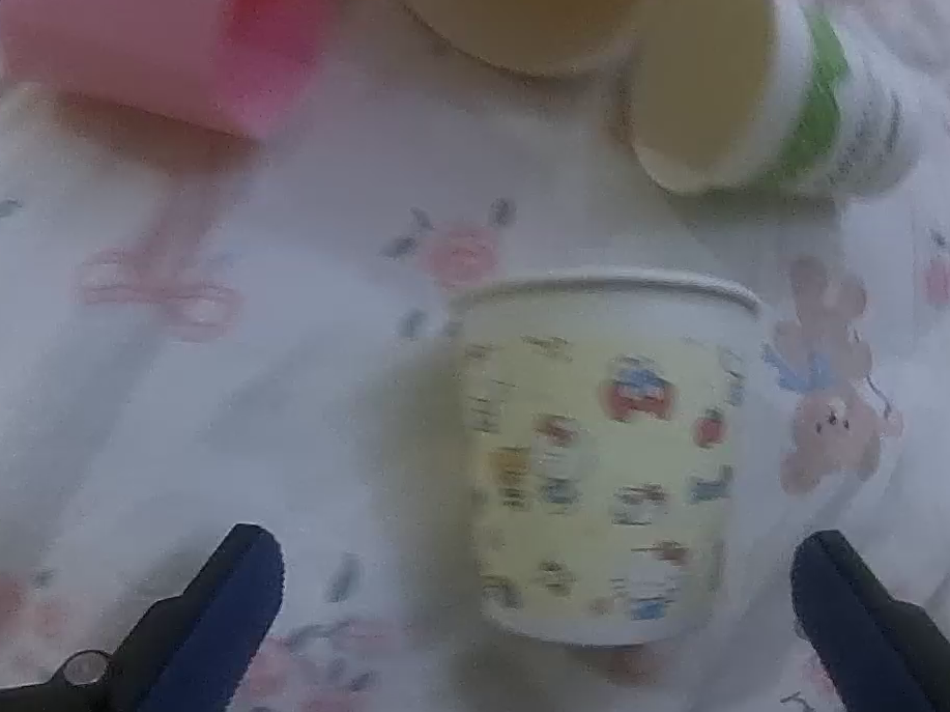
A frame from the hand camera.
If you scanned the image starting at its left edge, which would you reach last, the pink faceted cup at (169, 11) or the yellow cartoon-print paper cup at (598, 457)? the yellow cartoon-print paper cup
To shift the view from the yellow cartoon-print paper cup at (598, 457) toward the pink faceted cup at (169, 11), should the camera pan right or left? left
